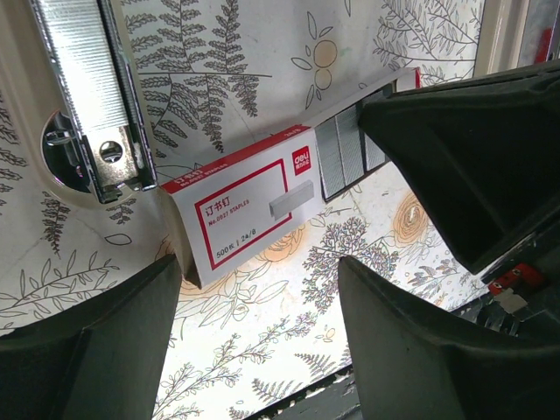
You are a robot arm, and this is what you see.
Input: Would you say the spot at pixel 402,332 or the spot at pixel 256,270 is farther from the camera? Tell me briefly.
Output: It would be the spot at pixel 256,270.
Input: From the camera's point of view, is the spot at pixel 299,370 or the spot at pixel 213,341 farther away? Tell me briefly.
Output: The spot at pixel 299,370, by depth.
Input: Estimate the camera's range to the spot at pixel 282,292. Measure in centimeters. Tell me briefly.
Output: Its depth is about 19.3 cm.
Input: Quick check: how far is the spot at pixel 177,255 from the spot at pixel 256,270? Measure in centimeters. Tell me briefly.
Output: Roughly 5.5 cm.
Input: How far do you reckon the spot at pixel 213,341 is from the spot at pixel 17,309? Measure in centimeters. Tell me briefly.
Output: Around 8.5 cm.
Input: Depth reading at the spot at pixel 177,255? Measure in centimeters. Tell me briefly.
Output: That's 13.0 cm.
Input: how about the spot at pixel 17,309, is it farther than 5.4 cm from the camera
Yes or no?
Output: yes
